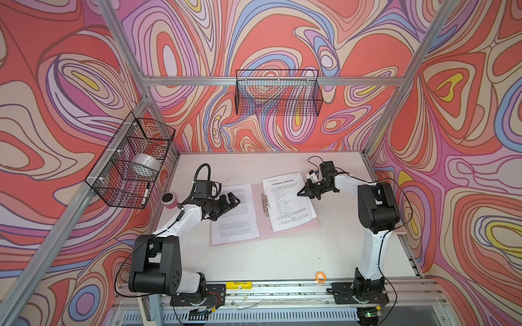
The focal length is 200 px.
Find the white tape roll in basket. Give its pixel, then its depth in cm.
(146, 165), 73.7 cm
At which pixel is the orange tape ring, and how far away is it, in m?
(319, 273), 0.791 m
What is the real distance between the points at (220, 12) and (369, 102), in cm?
81.1
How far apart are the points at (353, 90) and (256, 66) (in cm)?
49.2
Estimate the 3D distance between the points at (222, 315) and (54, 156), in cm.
71.1
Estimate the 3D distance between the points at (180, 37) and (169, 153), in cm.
64.1
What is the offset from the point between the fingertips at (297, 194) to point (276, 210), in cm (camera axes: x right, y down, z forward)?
-11.1, 7.4, -2.8
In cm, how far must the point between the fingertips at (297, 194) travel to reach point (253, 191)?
22.6
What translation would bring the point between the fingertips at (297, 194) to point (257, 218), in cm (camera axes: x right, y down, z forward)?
-20.2, 10.5, -6.1
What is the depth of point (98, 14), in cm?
70.1
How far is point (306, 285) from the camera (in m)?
0.78
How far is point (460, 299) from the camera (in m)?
0.68
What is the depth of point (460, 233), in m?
0.68
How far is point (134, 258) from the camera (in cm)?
43.4
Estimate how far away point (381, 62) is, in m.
0.88
